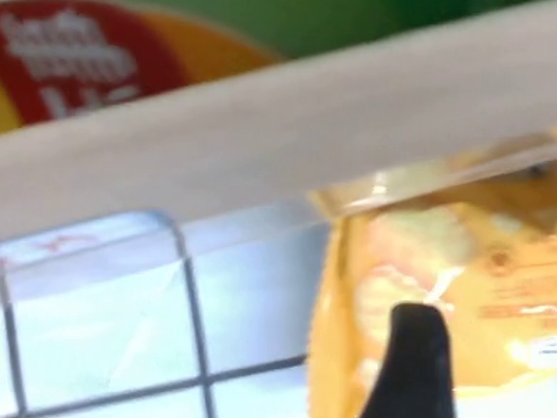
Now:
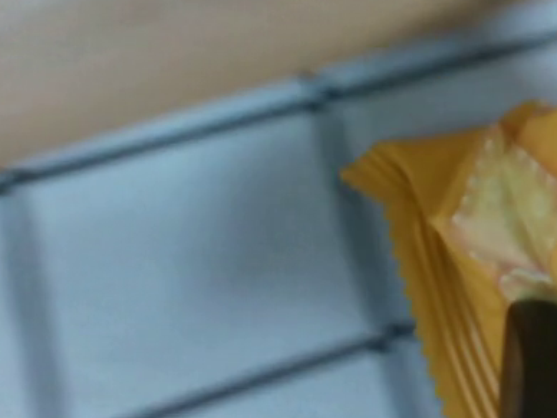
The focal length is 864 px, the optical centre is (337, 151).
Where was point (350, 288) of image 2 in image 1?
hidden
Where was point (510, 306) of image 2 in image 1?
on the gripper
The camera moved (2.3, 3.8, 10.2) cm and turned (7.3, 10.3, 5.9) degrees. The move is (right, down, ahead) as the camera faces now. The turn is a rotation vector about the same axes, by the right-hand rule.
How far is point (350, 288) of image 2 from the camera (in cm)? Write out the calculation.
Same point in image 1: hidden, so can't triangulate
Depth ≈ 20.7 cm
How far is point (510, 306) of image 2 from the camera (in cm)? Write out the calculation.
Same point in image 1: it moves with the camera, so can't triangulate
Depth ≈ 11.2 cm
